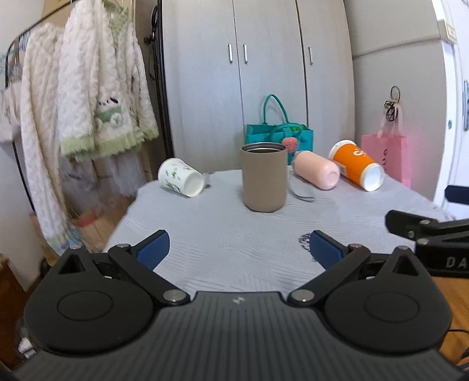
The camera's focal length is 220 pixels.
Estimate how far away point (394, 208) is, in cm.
32.6
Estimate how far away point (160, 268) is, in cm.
23.9
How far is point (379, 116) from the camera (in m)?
0.969
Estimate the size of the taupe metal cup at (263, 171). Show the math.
Physical size ≈ 12.2 cm
Edge pixels: (263, 142), (264, 211)
Size in the image = √((264 − 263)² + (211 − 142)²) = 69 px
